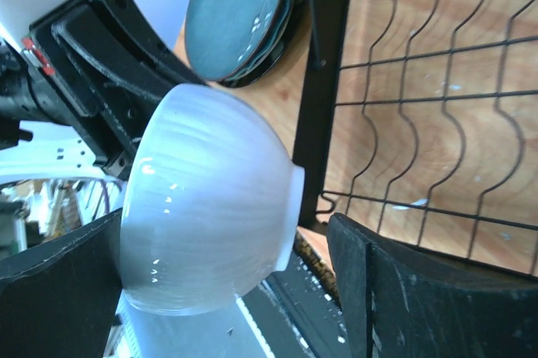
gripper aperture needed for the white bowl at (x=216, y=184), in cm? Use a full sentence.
From the image, the width of the white bowl at (x=216, y=184) is estimated at 7.0 cm.
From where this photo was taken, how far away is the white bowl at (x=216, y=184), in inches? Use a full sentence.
Along the camera's viewing axis, the white bowl at (x=216, y=184) is 4.8 in out.
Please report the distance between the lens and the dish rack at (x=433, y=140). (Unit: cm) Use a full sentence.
In this image, the depth of the dish rack at (x=433, y=140) is roughly 28.5 cm.
